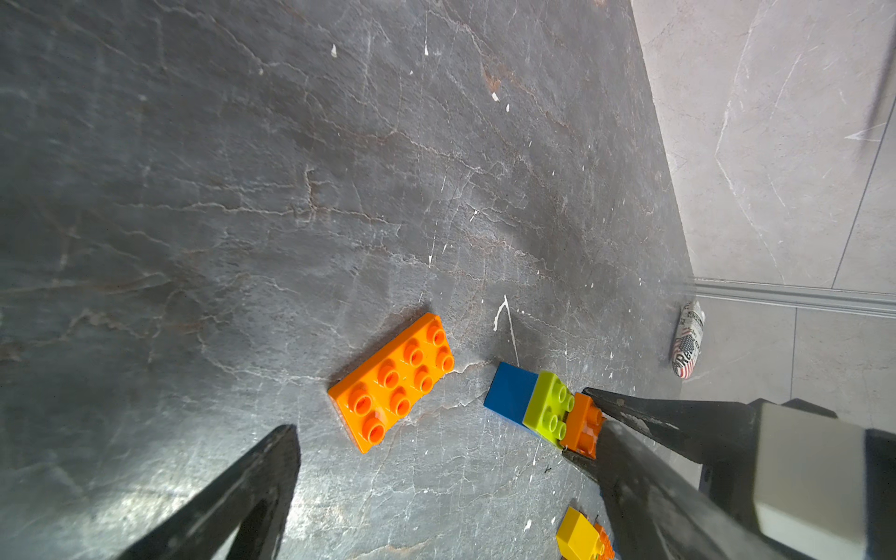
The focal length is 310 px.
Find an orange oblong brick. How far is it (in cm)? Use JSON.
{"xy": [374, 397], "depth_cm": 14.5}
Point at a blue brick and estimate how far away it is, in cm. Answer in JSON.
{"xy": [511, 389], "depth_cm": 21.0}
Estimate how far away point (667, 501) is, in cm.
6.7
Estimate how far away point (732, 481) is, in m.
0.156
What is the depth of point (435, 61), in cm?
16.9
